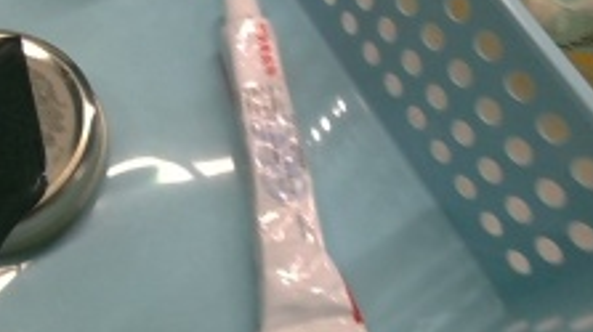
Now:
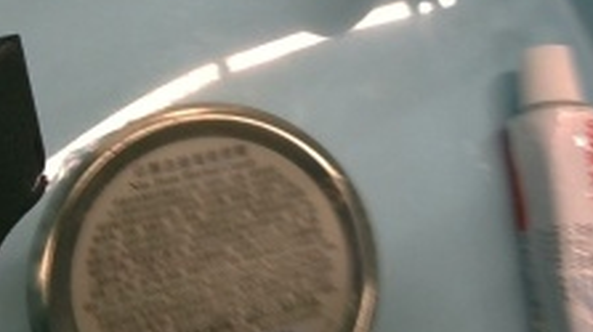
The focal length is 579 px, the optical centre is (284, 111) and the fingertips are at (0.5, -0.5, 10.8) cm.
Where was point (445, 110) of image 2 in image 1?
[178, 40]
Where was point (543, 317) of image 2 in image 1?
[243, 156]
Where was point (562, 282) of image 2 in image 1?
[244, 125]
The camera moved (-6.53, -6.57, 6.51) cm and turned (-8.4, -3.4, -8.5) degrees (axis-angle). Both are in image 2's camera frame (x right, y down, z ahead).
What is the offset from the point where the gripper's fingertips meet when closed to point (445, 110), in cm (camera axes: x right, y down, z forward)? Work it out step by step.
Match in image 1: (178, 40)
Lens distortion: small
Without the rotation = (178, 40) rotated by (8.4, 3.4, 8.5) degrees = (229, -60)
Parallax in x = 229 - 445 = -216 px
Pixels from centre = 229 - 284 = -55 px
Depth = (focal length * move right - pixels from centre * move ahead) / parallax = (579 * (-6.53) - (-55) * 6.51) / (-216) = (-3780.87 - (-358.05)) / (-216) = -3422.82 / (-216) = 15.8 cm
Right of the camera = (x - centre x) * depth / focal length = (445 - 284) * 15.8 / 579 = 4.4 cm
Down from the camera = (y - centre y) * depth / focal length = (110 - 111) * 15.8 / 579 = 0.0 cm
Offset = (right, down, depth) - fingertips = (4.4, 0.0, 15.8) - (0.5, -0.5, 10.8) = (3.9, 0.5, 5.0) cm
Would the fingertips close on that exact spot? no
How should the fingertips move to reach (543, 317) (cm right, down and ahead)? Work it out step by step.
Match in image 1: (243, 156)
Lens distortion: small
Without the rotation = (243, 156) rotated by (8.4, 3.4, 8.5) degrees = (277, 67)
Parallax in x = 277 - 543 = -266 px
Pixels from centre = 277 - 284 = -7 px
Depth = (focal length * move right - pixels from centre * move ahead) / parallax = (579 * (-6.53) - (-7) * 6.51) / (-266) = (-3780.87 - (-45.57)) / (-266) = -3735.3 / (-266) = 14.0 cm
Right of the camera = (x - centre x) * depth / focal length = (543 - 284) * 14.0 / 579 = 6.3 cm
Down from the camera = (y - centre y) * depth / focal length = (317 - 111) * 14.0 / 579 = 5.0 cm
Offset = (right, down, depth) - fingertips = (6.3, 5.0, 14.0) - (0.5, -0.5, 10.8) = (5.8, 5.5, 3.2) cm
Would the fingertips close on that exact spot? no
